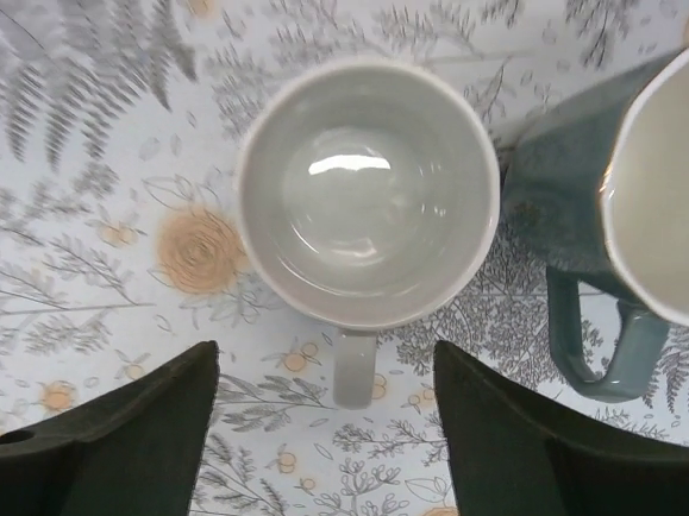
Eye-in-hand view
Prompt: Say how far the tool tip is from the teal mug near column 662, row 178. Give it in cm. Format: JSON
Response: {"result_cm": 15.8}

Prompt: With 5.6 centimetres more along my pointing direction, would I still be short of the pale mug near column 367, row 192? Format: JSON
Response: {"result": true}

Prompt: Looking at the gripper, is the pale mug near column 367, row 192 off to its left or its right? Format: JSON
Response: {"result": "right"}

